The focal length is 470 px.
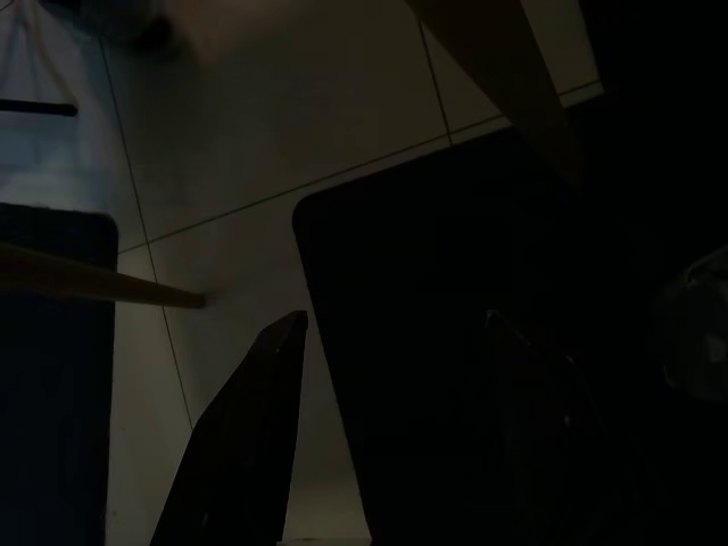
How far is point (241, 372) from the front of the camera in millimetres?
82

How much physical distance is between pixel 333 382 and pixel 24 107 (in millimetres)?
782

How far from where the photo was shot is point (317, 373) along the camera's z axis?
0.71m

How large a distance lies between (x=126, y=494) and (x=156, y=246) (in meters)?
0.47

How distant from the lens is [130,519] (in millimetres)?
868

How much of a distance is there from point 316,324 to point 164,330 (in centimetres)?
30.6

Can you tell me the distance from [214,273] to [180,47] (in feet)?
1.30

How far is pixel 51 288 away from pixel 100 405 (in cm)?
47.8

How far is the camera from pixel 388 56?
63.9 cm

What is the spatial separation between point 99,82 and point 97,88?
11mm

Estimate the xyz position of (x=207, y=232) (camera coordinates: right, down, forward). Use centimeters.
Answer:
(-27.2, -6.6, 77.7)

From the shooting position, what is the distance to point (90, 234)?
86.4cm

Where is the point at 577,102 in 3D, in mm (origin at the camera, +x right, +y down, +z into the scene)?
(247, -202, 553)

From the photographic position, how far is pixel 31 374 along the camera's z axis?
93.4cm

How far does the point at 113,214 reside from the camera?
2.773 feet

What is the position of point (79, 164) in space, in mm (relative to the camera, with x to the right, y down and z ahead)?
(-548, -203, 869)

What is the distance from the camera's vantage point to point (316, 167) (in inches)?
27.17

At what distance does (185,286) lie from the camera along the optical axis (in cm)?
79.5
